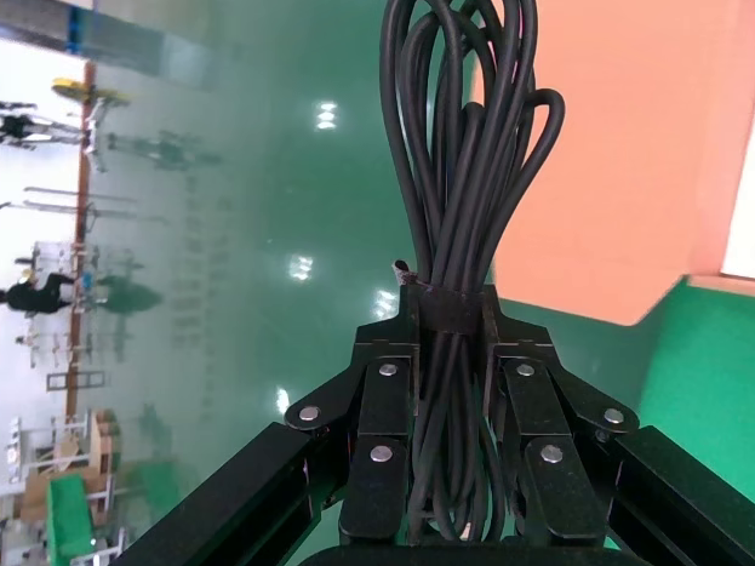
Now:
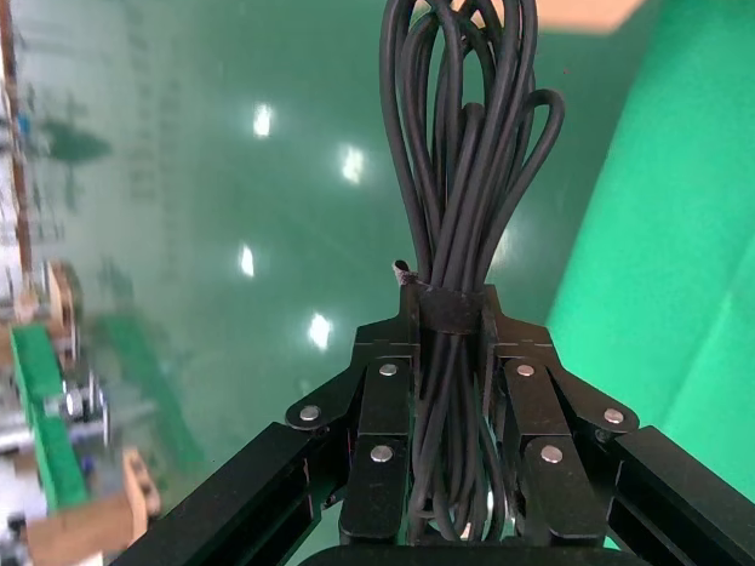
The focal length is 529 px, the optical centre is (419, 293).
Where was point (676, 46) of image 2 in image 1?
[686, 328]
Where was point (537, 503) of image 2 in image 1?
on the gripper
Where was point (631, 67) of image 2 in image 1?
[649, 338]
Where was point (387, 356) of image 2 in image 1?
on the gripper
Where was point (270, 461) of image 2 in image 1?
on the gripper
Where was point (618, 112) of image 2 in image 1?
[642, 374]
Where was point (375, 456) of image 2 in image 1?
on the gripper
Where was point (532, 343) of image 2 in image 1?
on the gripper
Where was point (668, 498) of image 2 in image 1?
on the gripper
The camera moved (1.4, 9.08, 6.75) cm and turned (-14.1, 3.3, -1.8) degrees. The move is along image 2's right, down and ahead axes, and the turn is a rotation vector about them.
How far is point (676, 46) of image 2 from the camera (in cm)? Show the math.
Match in image 1: (686, 328)
Lens distortion: small
With the camera's turn undone = (686, 328) rotated by (14.1, -3.3, 1.8) degrees = (652, 205)
Parallax in y = 205 - 46 = 159 px
Pixels from centre = 205 - 293 = -88 px
Depth = (focal length · move down - pixels from centre · move ahead) / parallax = (529 · 9.08 - (-88) · 6.75) / 159 = (4803.32 - (-594)) / 159 = 5397.32 / 159 = 33.9 cm
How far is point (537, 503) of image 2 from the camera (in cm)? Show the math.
Match in image 1: it moves with the camera, so can't triangulate
Depth ≈ 8.6 cm
